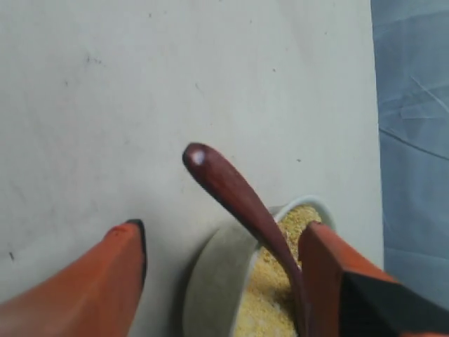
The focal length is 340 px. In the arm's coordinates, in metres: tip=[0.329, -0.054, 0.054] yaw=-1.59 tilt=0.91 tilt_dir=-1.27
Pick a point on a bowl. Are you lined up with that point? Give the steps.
Bowl: at (222, 270)
Going straight down, the gripper lands at: (119, 211)
Gap right in the picture ≈ 0.027 m
Gap up in the picture ≈ -0.026 m
Picture right, in the arm's axes = (cos(yaw), sin(yaw)) = (cos(-1.59), sin(-1.59)) = (-0.019, -1.000)
Picture up, in the arm's axes = (-sin(yaw), cos(yaw)) = (1.000, -0.019)
Move = gap right * picture right + gap up * picture up = 0.027 * (-0.019, -1.000) + (-0.026) * (1.000, -0.019) = (-0.027, -0.027) m
Target = tip + move = (0.329, -0.054) + (-0.027, -0.027) = (0.302, -0.081) m
Length of the move = sqrt((-0.027)^2 + (-0.027)^2) = 0.038 m
Lined up (within 0.02 m)? 0.038 >= 0.02, so no
